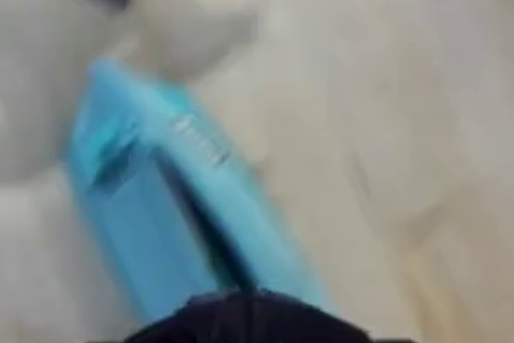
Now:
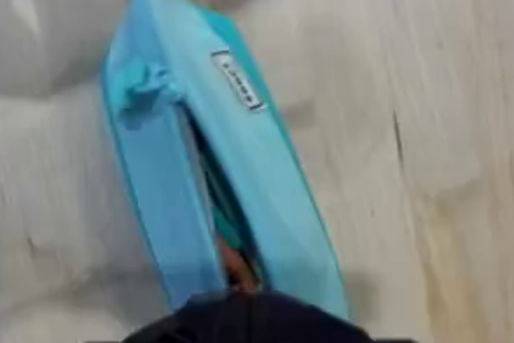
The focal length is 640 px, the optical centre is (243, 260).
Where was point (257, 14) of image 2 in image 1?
[209, 83]
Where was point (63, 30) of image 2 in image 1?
[28, 121]
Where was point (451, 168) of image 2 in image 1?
[414, 197]
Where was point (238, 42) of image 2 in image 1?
[196, 107]
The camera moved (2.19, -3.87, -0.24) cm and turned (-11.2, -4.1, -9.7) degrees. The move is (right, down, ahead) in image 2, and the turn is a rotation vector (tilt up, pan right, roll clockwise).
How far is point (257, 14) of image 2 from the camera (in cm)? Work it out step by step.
Same point in image 1: (209, 83)
Lens distortion: small
With the camera's turn undone = (209, 83) rotated by (11.2, 4.1, 9.7) degrees = (298, -60)
Shift in y = -60 - 14 = -74 px
Pixels from centre = -60 - 260 = -320 px
Depth = (focal length * move down - pixels from centre * move ahead) / shift = (640 * (-3.87) - (-320) * (-0.24)) / (-74) = (-2476.8 - 76.8) / (-74) = -2553.6 / (-74) = 34.5 cm
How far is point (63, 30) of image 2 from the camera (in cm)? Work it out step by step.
Same point in image 1: (28, 121)
Lens distortion: small
With the camera's turn undone = (28, 121) rotated by (11.2, 4.1, 9.7) degrees = (103, -46)
Shift in y = -46 - 30 = -76 px
Pixels from centre = -46 - 260 = -306 px
Depth = (focal length * move down - pixels from centre * move ahead) / shift = (640 * (-3.87) - (-306) * (-0.24)) / (-76) = (-2476.8 - 73.44) / (-76) = -2550.24 / (-76) = 33.6 cm
